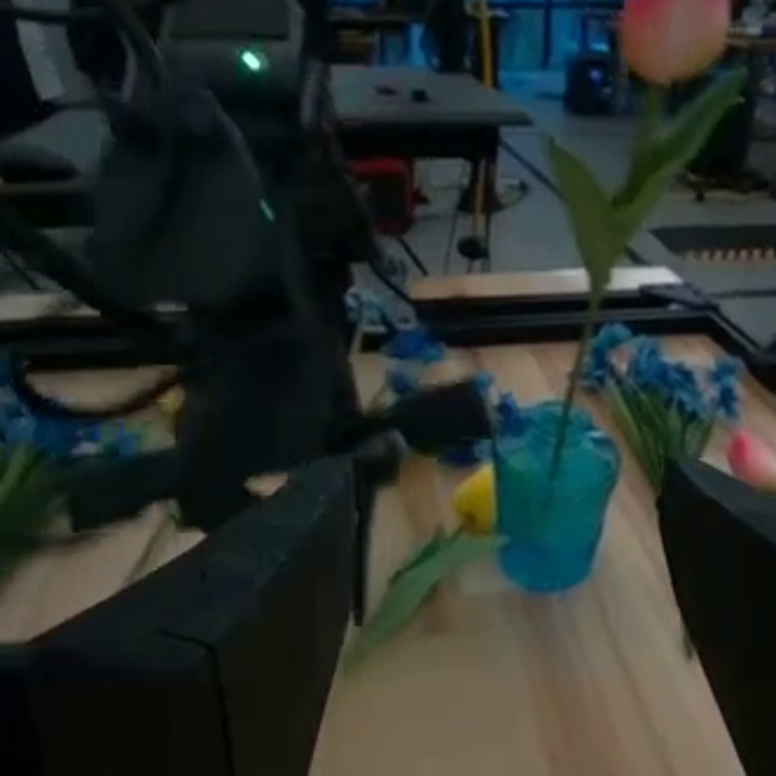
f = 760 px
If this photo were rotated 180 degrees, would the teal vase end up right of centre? No
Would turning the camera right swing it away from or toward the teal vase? Toward
